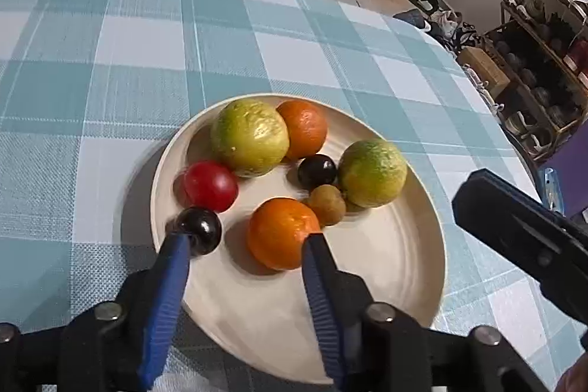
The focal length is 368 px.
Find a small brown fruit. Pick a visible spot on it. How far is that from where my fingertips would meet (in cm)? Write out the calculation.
Where the fingertips would meet: pixel (246, 242), depth ≈ 13.1 cm
Small brown fruit: pixel (327, 204), depth ≈ 21.9 cm
Ahead = object depth − fingertip depth = 21.9 − 13.1 = 8.8 cm
Right of the fingertips ≈ 4.9 cm
Down from the fingertips ≈ 0.1 cm
Distance = √(ahead² + right² + down²) = √(8.8² + 4.9² + 0.1²) = 10.1 cm
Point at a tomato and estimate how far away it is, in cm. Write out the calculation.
Location: (210, 185)
Edges: (181, 176), (238, 194)
Apparent span = √((238 − 181)² + (194 − 176)²) = 60 px
Real span ≈ 3.3 cm
Depth = focal length × real span ÷ apparent span = 368 × 3.3 ÷ 60 = 20.2 cm
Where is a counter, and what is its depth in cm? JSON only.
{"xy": [31, 108], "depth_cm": 22.6}
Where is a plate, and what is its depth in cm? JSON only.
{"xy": [412, 251], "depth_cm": 23.7}
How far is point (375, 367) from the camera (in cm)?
6.4
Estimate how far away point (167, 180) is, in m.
0.204
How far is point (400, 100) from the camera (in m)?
0.369
